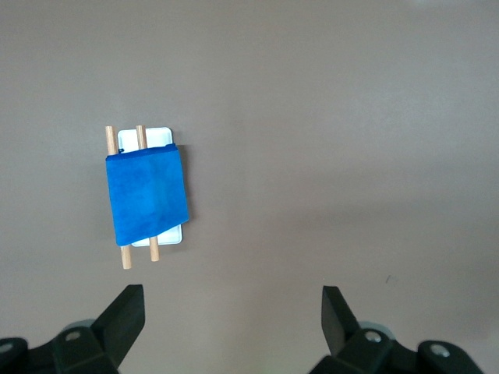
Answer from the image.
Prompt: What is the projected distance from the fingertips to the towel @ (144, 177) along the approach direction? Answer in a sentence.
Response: The axial distance from the jaws to the towel is 0.353 metres.

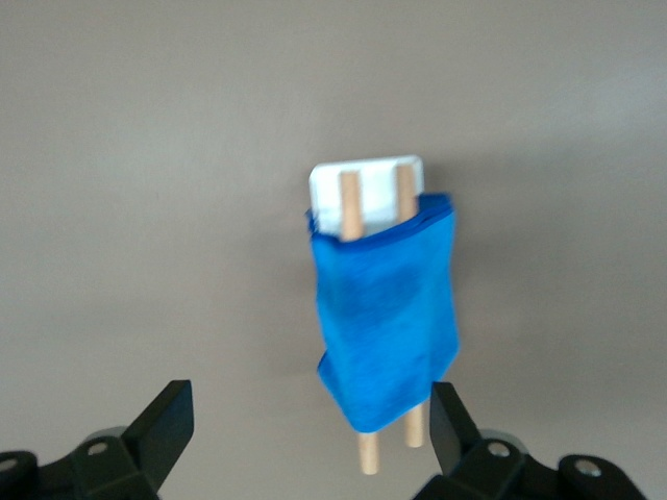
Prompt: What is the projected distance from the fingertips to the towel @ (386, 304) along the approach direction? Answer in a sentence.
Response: The axial distance from the jaws to the towel is 0.128 metres.

